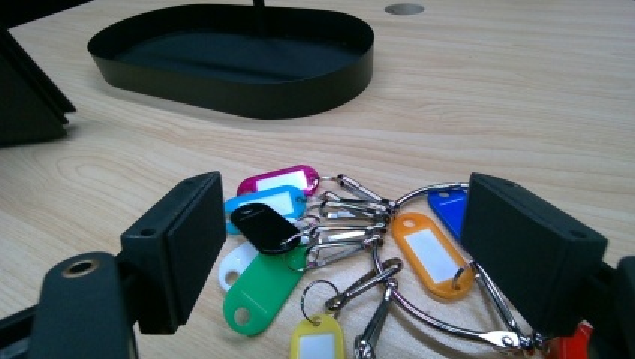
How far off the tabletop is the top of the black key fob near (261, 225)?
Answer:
Its top is 2.0 cm up.
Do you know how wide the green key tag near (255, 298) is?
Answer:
2.1 cm, roughly.
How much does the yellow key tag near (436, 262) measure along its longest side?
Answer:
Somewhere around 4.7 cm.
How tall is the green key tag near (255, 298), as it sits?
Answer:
It's 1.5 cm tall.
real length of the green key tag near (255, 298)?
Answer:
Estimated 3.7 cm.
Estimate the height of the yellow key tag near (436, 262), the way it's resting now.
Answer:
I'd say 1.5 cm.
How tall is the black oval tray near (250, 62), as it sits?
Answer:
Its top is 2.9 cm up.
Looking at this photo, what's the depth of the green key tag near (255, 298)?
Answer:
Depth: 13.2 cm.
